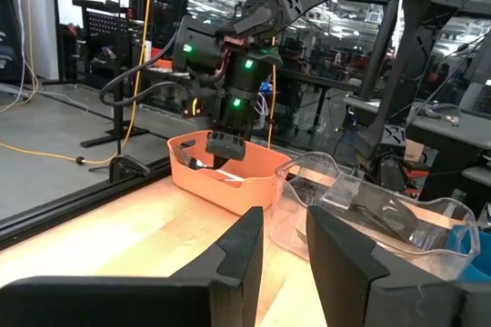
**Question:** How far forward, along the gripper's axis, is the orange bin located at (x=238, y=195) from the tips of the jaws (inches)?
**Answer:** 12.7 inches

